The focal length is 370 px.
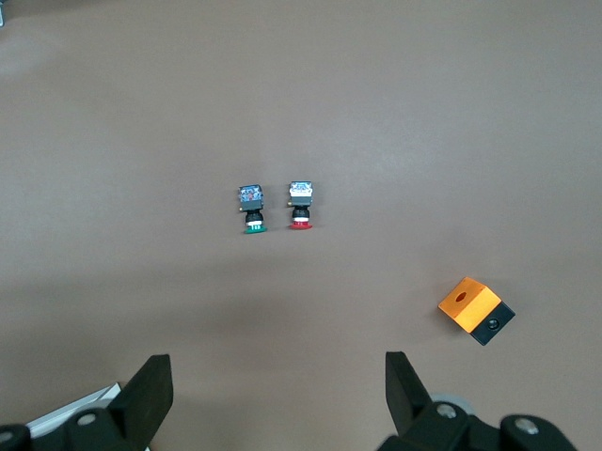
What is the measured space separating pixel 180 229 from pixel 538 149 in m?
0.63

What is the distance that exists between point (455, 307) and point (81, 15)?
787 millimetres

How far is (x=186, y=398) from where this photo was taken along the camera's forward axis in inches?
25.83

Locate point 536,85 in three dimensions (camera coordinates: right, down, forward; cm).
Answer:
(39.0, -23.6, 60.2)

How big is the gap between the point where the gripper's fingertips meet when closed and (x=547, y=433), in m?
0.10

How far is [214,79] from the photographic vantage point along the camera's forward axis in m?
0.61

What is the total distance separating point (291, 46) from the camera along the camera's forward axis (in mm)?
604

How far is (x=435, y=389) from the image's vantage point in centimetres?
64.8

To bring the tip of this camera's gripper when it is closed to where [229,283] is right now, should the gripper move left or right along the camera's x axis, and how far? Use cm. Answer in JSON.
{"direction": "left", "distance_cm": 11.7}

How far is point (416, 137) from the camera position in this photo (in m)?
0.61

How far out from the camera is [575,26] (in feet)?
1.94

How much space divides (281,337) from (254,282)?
0.11 m

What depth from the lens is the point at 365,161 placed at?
0.62 metres

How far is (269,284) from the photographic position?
2.093 ft

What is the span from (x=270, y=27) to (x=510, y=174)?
47.4cm

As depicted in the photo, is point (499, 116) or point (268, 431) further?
point (268, 431)

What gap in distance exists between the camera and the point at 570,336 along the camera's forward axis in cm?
63.6

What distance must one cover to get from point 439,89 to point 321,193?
0.26m

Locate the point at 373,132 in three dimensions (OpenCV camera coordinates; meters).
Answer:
(0.120, -0.159, 0.615)

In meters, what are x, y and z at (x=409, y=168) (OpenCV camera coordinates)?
(0.181, -0.099, 0.619)

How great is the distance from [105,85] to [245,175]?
0.925 ft

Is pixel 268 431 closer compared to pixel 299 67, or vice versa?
pixel 299 67

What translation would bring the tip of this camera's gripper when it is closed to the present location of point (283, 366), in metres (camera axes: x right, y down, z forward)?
(-0.024, 0.191, 0.485)

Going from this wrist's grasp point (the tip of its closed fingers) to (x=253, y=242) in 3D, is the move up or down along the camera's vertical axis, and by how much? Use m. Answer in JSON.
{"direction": "up", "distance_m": 0.032}
